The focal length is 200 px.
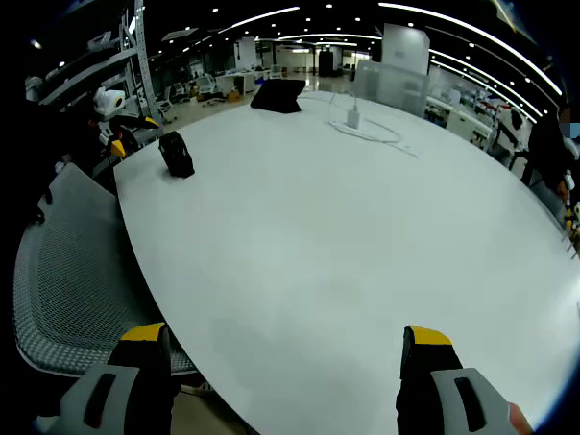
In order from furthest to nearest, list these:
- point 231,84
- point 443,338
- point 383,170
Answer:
point 231,84 → point 383,170 → point 443,338

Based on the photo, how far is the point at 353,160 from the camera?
386 millimetres

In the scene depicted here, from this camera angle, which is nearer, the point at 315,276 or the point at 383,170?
the point at 315,276

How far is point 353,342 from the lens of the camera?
160 millimetres

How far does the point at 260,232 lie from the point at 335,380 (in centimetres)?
19.2

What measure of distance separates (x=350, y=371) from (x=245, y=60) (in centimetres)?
598.8

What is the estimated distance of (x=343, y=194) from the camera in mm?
308

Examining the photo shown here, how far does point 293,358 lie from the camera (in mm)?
153

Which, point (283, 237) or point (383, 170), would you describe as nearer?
point (283, 237)

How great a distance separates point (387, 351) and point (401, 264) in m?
0.11

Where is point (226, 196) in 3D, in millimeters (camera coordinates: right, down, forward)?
(-102, -34, 314)

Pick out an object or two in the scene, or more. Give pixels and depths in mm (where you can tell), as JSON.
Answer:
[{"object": "grey mesh chair", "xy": [68, 290]}, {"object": "tape measure", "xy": [177, 155], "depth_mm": 361}]

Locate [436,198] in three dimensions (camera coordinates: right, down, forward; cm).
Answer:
(27.1, -3.9, 30.5)

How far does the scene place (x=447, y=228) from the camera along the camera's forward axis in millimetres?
255

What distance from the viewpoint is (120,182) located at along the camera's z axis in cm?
39.3

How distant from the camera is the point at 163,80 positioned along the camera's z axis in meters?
3.59

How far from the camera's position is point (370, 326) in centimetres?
17.0

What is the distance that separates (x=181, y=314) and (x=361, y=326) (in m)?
0.19
